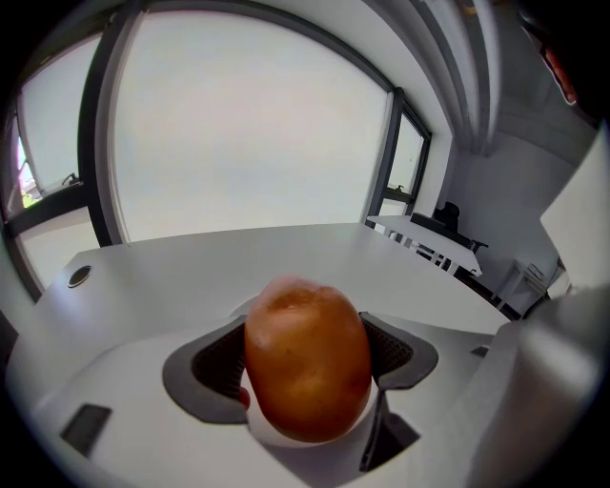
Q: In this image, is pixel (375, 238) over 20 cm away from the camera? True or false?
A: True
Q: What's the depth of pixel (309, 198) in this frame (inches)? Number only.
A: 33
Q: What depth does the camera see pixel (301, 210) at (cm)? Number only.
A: 85
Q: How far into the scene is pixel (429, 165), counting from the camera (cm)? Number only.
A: 124
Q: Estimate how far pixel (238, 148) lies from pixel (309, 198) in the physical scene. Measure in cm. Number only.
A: 46
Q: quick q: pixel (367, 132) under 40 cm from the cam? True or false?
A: False
